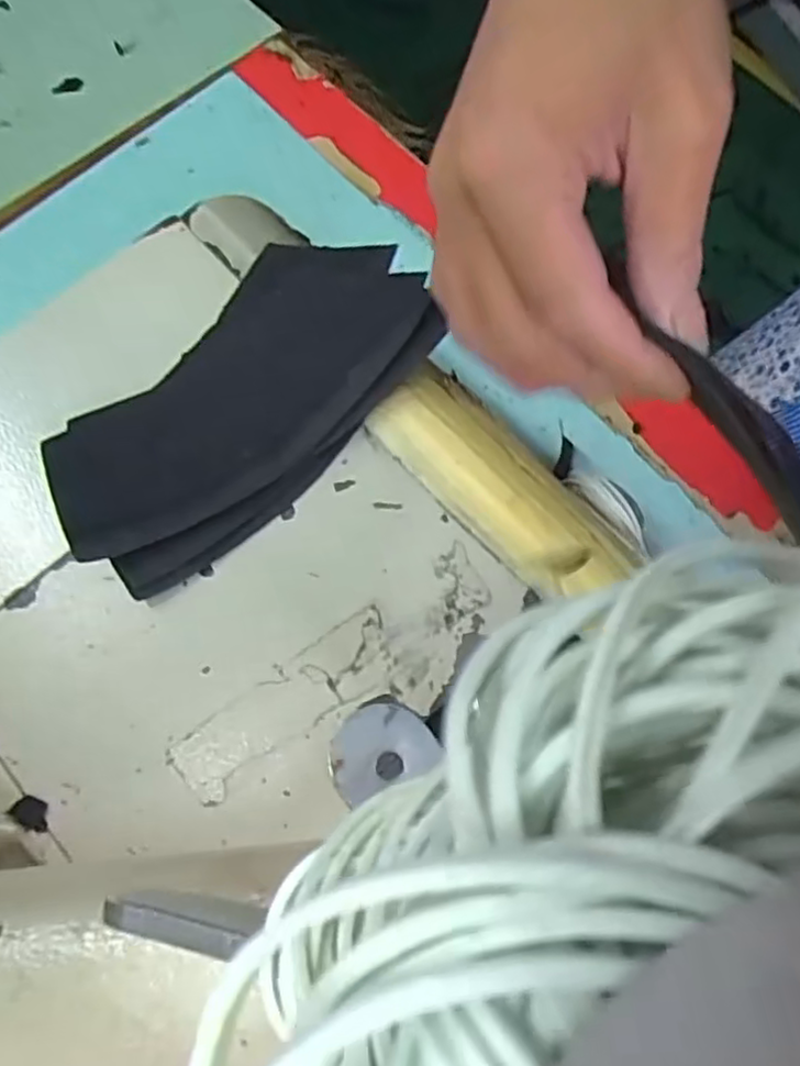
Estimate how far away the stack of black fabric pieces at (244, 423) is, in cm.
26.9
